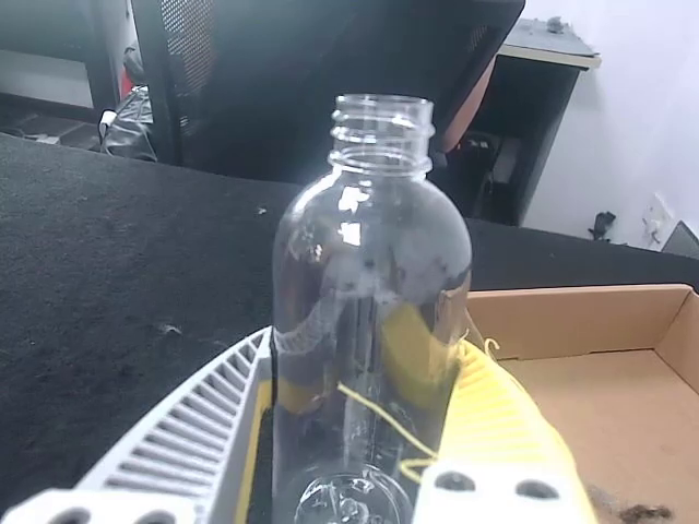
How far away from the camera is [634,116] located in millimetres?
1597

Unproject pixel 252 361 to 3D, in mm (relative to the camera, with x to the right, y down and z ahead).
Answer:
(-20, 25, 116)

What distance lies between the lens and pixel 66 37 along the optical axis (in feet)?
5.77

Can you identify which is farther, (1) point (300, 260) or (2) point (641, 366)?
(2) point (641, 366)

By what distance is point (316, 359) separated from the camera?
0.10 metres

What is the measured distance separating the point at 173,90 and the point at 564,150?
62.23 inches

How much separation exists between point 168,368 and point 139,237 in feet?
0.43

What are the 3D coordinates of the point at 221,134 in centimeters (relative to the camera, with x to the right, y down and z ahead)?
(-15.4, -16.0, 66.3)

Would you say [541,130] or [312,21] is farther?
[541,130]

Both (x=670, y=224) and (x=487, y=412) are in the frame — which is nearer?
(x=487, y=412)

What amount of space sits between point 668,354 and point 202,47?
56.1 cm

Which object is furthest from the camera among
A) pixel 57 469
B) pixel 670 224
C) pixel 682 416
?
pixel 670 224

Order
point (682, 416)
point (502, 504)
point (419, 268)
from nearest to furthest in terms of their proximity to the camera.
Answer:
point (502, 504), point (419, 268), point (682, 416)

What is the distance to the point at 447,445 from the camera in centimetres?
9.0

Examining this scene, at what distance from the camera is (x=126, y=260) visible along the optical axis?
13.39 inches

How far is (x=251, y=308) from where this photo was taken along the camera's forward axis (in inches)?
12.37

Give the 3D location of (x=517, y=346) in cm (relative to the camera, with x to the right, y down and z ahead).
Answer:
(10.8, 5.5, 29.7)

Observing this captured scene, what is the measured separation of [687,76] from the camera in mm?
1428

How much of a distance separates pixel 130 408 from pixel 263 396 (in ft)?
0.54

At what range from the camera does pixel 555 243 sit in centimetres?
42.4

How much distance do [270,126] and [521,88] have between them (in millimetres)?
1393

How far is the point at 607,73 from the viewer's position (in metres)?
1.62

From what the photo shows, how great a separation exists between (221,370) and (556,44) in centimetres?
177.0
